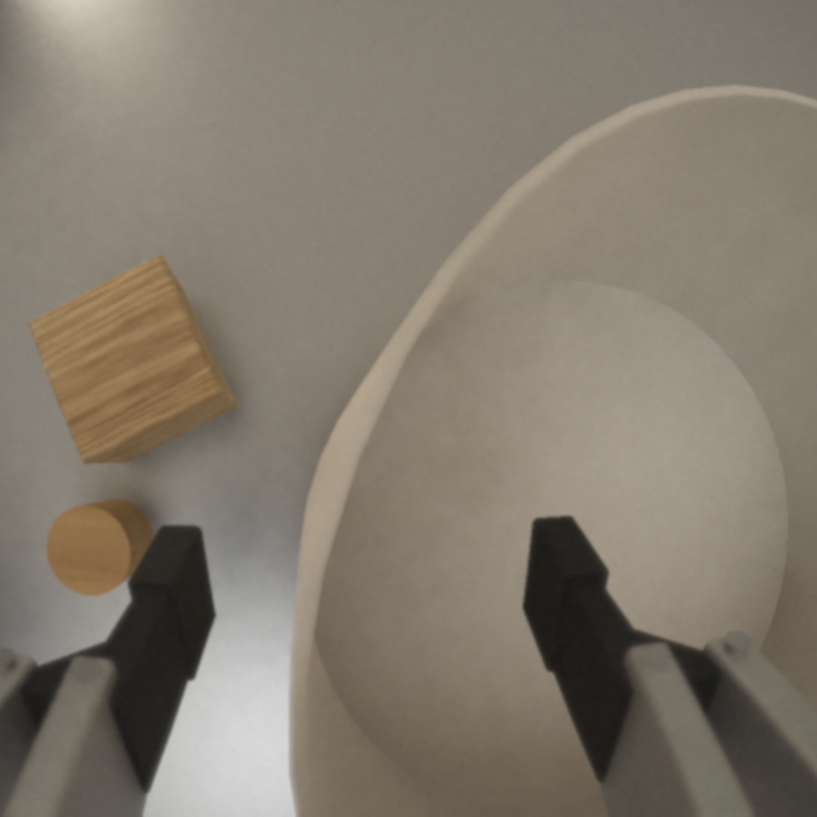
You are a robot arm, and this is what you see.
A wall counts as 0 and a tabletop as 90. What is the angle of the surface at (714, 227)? Approximately 1°
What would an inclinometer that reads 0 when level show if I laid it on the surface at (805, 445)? Approximately 89°
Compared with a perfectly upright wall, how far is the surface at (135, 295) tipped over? Approximately 90°
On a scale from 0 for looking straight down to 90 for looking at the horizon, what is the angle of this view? Approximately 11°
